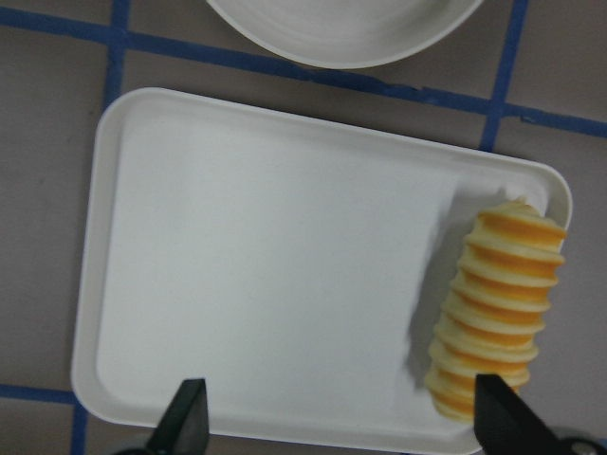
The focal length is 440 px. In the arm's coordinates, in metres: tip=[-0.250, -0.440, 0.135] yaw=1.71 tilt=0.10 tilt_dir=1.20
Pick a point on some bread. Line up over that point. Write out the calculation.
Bread: pixel (496, 302)
Spot straight below the gripper: (304, 279)
Offset right in the picture ≈ 0.113 m
Offset up in the picture ≈ -0.008 m
Picture right, in the arm's axes = (cos(yaw), sin(yaw)) = (cos(1.71), sin(1.71)) = (-0.139, 0.990)
Picture up, in the arm's axes = (-sin(yaw), cos(yaw)) = (-0.990, -0.139)
Move = offset right × picture right + offset up × picture up = 0.113 × (-0.139, 0.990) + (-0.008) × (-0.990, -0.139) = (-0.008, 0.113) m
New position = tip + move = (-0.250, -0.440) + (-0.008, 0.113) = (-0.258, -0.327) m
Distance to move = √((-0.008)² + 0.113²) = 0.113 m
Already lined up (within 0.02 m)? 0.113 ≥ 0.02, so no
